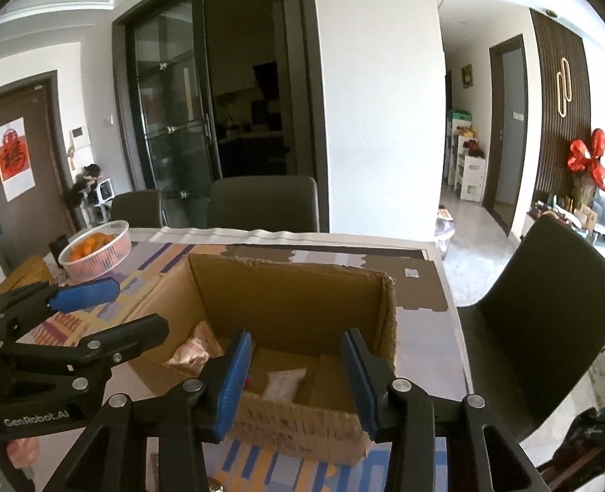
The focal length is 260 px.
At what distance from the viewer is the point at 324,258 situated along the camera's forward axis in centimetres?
55.4

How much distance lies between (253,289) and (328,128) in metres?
1.128

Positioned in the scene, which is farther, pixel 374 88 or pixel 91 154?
pixel 91 154

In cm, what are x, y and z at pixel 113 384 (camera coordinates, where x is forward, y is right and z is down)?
(27.4, -28.5, 20.2)

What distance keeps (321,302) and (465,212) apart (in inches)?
119.78

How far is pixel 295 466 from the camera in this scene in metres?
0.197

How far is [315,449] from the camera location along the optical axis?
16.8 cm

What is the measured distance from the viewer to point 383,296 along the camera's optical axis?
0.238 meters

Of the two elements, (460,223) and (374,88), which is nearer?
(374,88)

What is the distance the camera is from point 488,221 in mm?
2399

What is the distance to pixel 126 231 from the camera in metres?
0.617

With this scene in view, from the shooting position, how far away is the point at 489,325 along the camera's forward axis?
1.892 ft

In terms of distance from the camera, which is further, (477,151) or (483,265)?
(477,151)

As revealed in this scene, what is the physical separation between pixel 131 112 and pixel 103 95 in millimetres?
363

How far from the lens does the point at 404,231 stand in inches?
53.48

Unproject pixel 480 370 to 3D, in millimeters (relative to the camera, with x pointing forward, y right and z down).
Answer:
(473, 438, 292)

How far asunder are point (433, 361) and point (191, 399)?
335 mm

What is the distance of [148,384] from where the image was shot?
0.200 metres

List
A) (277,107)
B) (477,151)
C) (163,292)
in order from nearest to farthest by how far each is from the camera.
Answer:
1. (163,292)
2. (277,107)
3. (477,151)

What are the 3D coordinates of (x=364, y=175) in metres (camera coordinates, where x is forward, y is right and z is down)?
(1.274, 0.314, -0.360)

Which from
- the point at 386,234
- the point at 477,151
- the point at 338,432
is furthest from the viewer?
the point at 477,151

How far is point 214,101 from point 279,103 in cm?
41.7

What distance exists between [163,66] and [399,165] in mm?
1666
